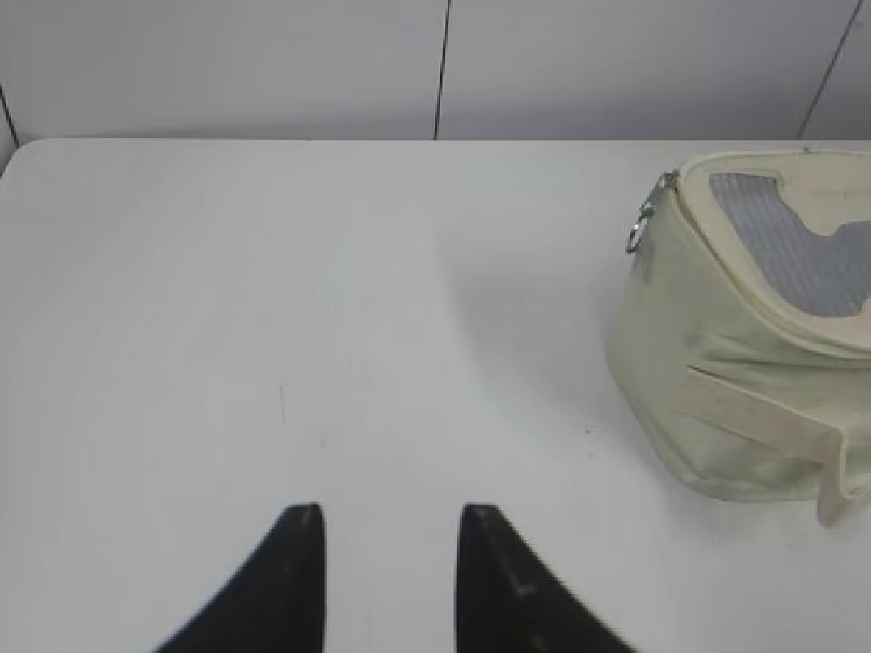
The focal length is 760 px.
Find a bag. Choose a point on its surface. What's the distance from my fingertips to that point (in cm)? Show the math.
Where the fingertips would meet: at (392, 558), depth ≈ 12.0 cm
Bag: at (739, 344), depth ≈ 31.3 cm
Forward = object depth - fingertip depth = 31.3 - 12.0 = 19.3 cm
Right of the fingertips ≈ 14.5 cm
Down from the fingertips ≈ -3.5 cm
Straight-line distance = √(forward² + right² + down²) = √(19.3² + 14.5² + (-3.5)²) = 24.4 cm
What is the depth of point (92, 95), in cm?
60.3
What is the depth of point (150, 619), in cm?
33.2
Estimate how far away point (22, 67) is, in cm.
58.4
